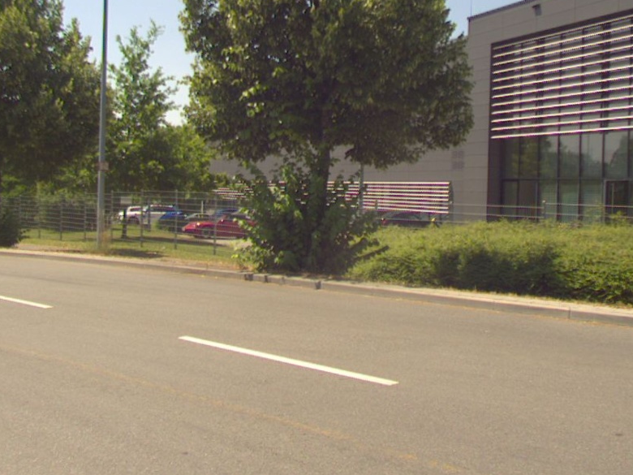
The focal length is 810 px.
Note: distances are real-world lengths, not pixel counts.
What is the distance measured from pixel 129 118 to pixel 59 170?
11.9 meters

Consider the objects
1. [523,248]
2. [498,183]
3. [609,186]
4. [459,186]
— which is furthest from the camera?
[459,186]

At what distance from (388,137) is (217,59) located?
11.0ft

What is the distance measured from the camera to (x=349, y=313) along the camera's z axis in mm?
9396

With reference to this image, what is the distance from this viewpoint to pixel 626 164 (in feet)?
111

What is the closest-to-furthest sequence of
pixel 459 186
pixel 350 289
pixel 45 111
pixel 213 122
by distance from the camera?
pixel 350 289
pixel 213 122
pixel 45 111
pixel 459 186

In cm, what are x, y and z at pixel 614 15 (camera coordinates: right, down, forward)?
(1254, -913, 3418)

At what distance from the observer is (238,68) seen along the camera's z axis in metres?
13.8

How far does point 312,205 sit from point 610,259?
5004mm

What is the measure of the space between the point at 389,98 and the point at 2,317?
21.7 ft

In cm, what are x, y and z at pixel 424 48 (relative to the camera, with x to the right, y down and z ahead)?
(170, -291, 1275)

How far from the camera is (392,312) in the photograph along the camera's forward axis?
31.9 ft

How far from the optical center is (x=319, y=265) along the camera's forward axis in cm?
1345

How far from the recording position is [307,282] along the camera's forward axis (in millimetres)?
12215

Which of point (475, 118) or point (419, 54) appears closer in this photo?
point (419, 54)

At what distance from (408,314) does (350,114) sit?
23.4 feet

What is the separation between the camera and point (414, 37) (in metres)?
12.1

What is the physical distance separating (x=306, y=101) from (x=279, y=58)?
117cm

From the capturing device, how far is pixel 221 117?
551 inches

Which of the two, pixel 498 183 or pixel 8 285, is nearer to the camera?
pixel 8 285

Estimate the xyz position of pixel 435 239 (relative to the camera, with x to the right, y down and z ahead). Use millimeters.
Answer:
(2501, 40, 17275)

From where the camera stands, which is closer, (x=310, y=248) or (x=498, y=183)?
(x=310, y=248)

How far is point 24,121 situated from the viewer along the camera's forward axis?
23.6 metres
